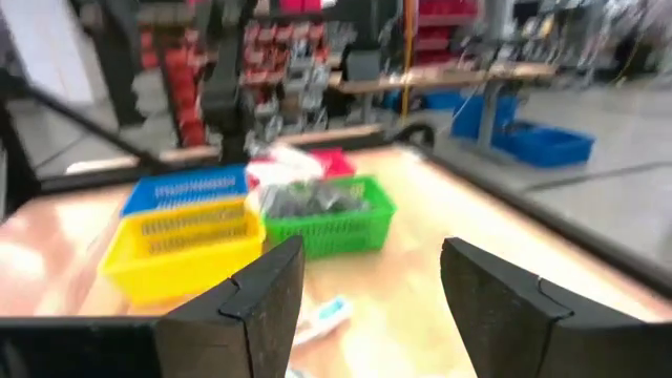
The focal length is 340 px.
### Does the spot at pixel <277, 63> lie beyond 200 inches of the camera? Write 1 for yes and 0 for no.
0

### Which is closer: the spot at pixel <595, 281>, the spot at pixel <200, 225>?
spot at pixel <595, 281>

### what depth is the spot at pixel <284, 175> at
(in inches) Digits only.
18.4

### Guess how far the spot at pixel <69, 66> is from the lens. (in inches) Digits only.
158.2

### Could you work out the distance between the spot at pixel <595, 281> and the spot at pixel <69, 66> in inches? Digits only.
209.3

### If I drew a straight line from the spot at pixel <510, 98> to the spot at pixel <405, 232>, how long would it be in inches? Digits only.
131.5

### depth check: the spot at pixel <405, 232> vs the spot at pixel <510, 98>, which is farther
spot at pixel <510, 98>

